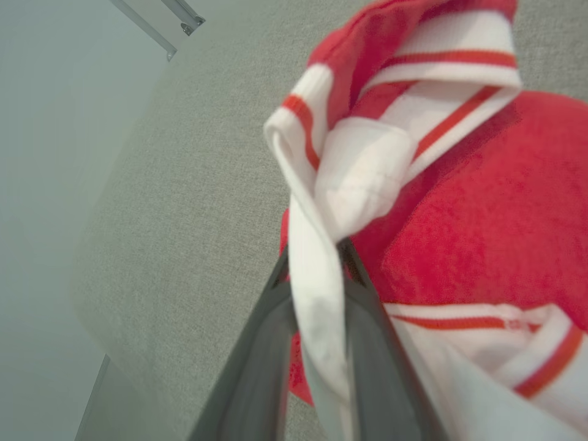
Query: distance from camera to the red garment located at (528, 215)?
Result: The range from the camera to the red garment located at (528, 215) is 109 millimeters.
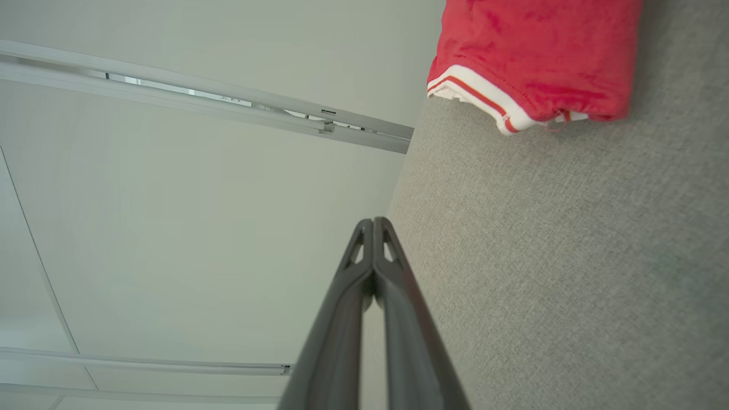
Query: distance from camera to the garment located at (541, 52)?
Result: The range from the camera to the garment located at (541, 52) is 144 millimeters.
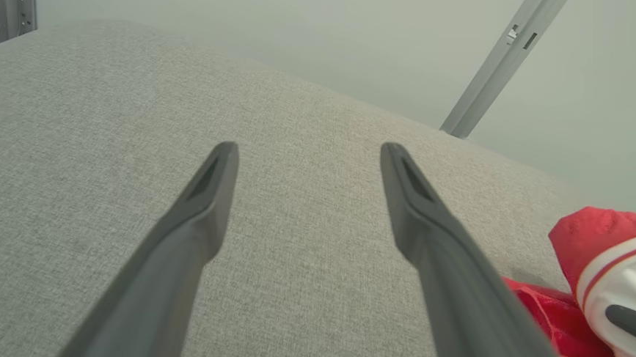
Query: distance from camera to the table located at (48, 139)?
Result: The range from the camera to the table located at (48, 139) is 239 millimeters.
